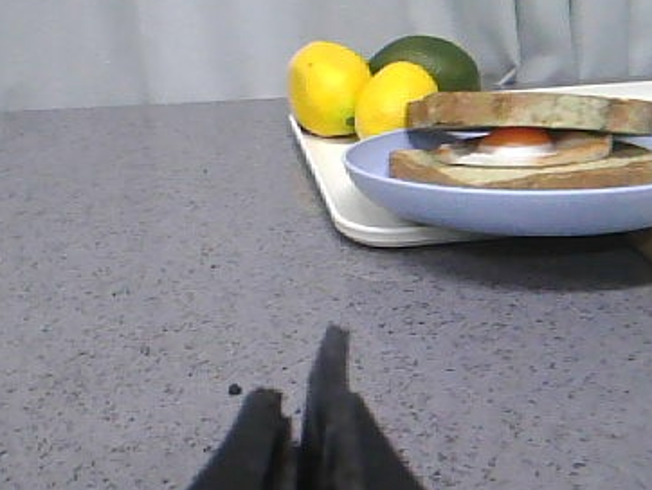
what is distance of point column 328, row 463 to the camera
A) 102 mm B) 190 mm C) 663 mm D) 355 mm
A
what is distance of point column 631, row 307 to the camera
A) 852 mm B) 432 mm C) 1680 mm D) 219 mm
B
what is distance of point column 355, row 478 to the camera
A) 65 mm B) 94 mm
B
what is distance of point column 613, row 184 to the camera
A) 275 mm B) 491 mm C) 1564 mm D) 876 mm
B
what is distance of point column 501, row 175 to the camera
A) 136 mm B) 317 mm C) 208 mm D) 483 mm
D
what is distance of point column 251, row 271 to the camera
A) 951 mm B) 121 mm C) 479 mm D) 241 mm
C
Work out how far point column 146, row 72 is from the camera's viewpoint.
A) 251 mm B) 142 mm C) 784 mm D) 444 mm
C
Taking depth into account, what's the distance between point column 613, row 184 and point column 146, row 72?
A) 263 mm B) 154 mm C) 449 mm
C
